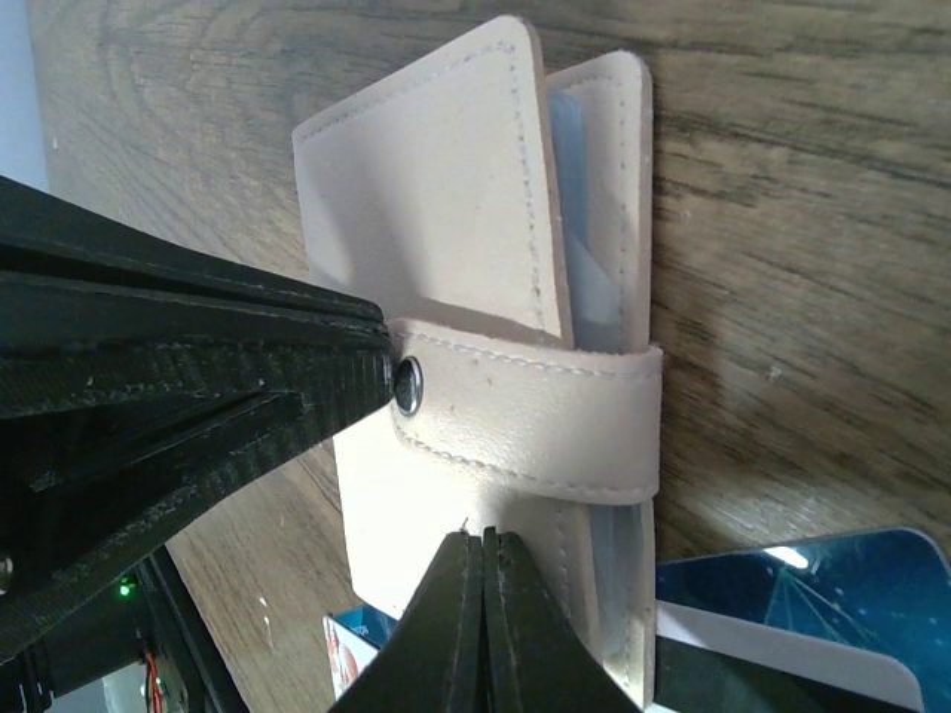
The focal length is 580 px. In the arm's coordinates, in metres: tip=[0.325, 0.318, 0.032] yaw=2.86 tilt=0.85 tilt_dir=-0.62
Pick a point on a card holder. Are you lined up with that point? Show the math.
Card holder: at (510, 281)
Where the gripper would land if lowered straight down: (556, 528)
Offset right in the image ≈ 0.006 m (measured parallel to the ground, though from here the point appears left of the landing spot)
Offset up in the image ≈ 0.047 m
Image right, in the arm's axes = (cos(yaw), sin(yaw)) = (cos(2.86), sin(2.86)) = (-0.961, 0.278)
Image up, in the arm's axes = (-sin(yaw), cos(yaw)) = (-0.278, -0.961)
Move = offset right × image right + offset up × image up = 0.006 × (-0.961, 0.278) + 0.047 × (-0.278, -0.961) = (-0.019, -0.043) m
New position = tip + move = (0.325, 0.318) + (-0.019, -0.043) = (0.306, 0.275) m
Length of the move = √((-0.019)² + (-0.043)²) = 0.047 m
Lined up (within 0.02 m)? 0.047 ≥ 0.02, so no
